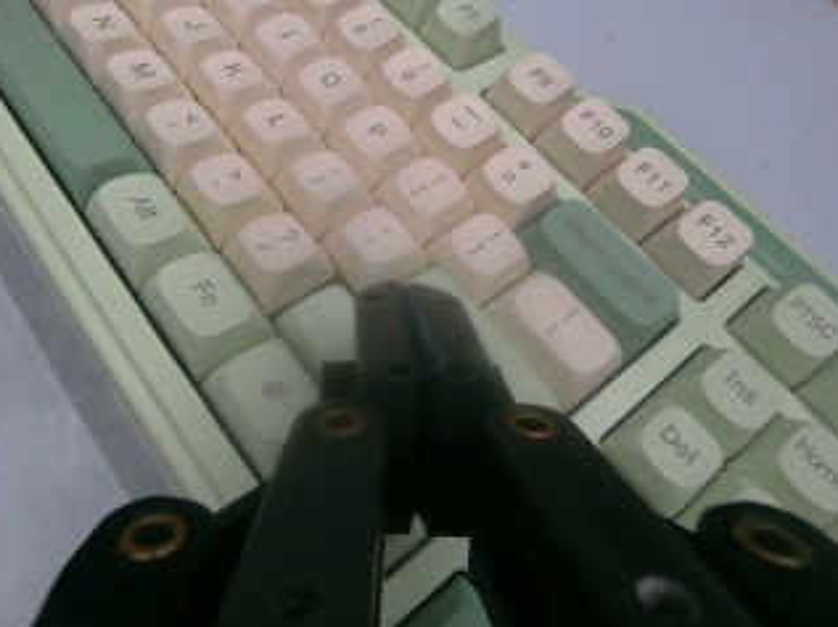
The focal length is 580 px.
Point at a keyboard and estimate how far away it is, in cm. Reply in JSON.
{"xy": [249, 154], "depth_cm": 13.2}
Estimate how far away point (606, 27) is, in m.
0.238
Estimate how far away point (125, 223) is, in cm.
11.3
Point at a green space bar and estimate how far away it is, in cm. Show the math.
Pixel: (91, 152)
Endpoints: (10, 110), (76, 66)
Apparent span = sqrt((76 - 10)^2 + (110 - 66)^2) = 79 px
True span ≈ 1.8 cm
Depth = focal length * true span / apparent span = 580 * 1.8 / 79 = 13.2 cm
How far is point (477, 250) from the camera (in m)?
0.124
